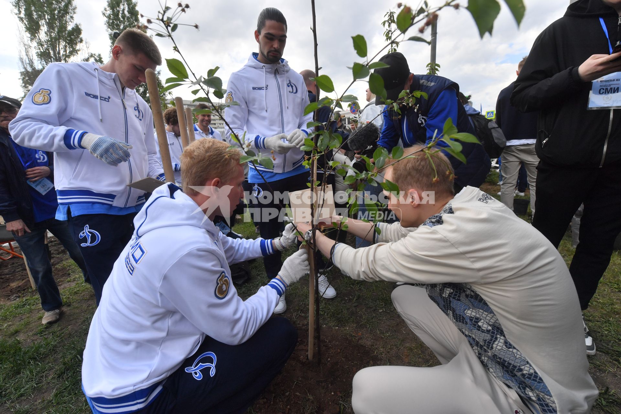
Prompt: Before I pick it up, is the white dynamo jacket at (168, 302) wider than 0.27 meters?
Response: Yes

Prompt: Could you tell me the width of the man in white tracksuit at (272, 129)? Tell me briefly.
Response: 0.5 meters or so.

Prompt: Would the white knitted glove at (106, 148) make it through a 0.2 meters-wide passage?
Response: Yes

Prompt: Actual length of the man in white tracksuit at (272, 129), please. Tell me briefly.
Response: Looks like 1.7 meters.

